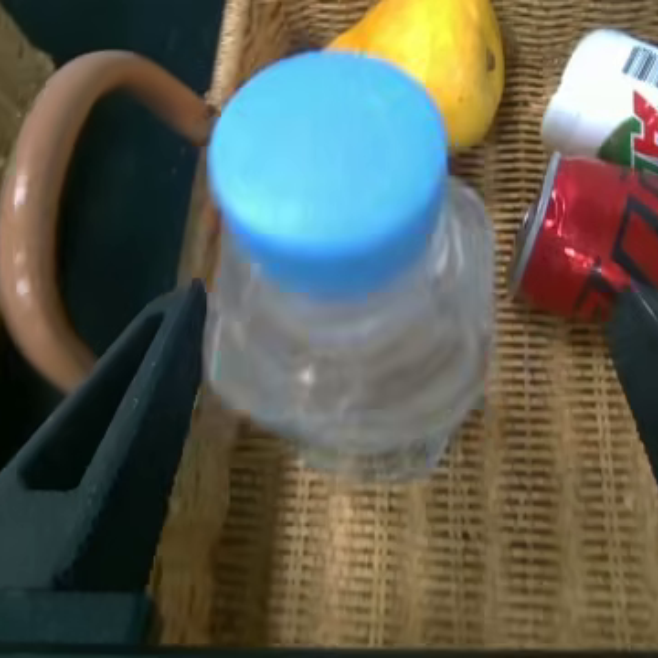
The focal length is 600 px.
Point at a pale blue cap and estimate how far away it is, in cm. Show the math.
Location: (328, 147)
Opposite edges: (328, 53), (328, 297)
Size in the image = 297 − 53 = 244 px
Physical size ≈ 3.4 cm
Depth = focal length × physical size / size in the image = 600 × 3.4 / 244 = 8.4 cm
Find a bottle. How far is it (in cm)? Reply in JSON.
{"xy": [649, 112], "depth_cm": 22.5}
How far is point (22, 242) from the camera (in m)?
0.138
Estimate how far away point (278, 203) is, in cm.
7.5
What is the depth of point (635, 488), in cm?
22.9
